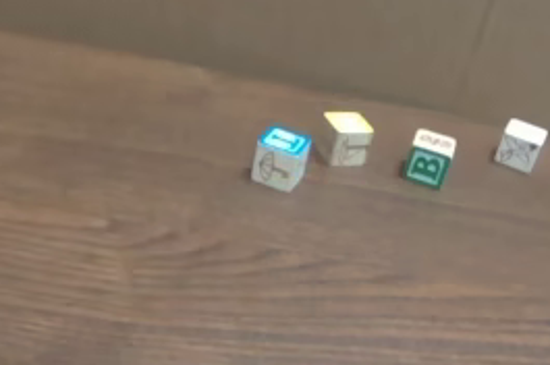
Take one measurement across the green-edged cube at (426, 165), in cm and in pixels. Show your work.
True size: about 3.7 cm
Opposite edges: (421, 183), (437, 136)
Size in the image = sqrt((437 - 421)^2 + (183 - 136)^2) = 50 px
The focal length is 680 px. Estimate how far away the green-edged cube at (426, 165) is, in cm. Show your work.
Distance from the camera = focal length * true size / size in the image = 680 * 3.7 / 50 = 50.3 cm
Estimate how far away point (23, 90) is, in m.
0.528
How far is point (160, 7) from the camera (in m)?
0.621
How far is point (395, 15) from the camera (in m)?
0.600
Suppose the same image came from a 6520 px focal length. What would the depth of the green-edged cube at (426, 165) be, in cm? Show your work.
Distance from the camera = focal length * true size / size in the image = 6520 * 3.7 / 50 = 482.5 cm
